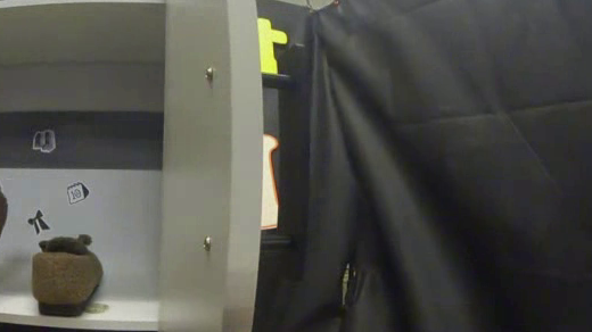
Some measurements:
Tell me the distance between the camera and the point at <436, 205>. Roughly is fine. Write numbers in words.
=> one hundred centimetres
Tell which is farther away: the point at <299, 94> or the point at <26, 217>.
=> the point at <299, 94>
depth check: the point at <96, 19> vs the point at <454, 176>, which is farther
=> the point at <454, 176>
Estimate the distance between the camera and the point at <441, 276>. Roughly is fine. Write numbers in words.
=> ninety-five centimetres
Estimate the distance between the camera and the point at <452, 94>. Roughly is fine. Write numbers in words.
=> ninety-six centimetres
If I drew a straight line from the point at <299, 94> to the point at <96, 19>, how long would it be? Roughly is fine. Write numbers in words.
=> ninety-two centimetres
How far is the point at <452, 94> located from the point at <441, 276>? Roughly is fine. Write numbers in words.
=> fifty-five centimetres
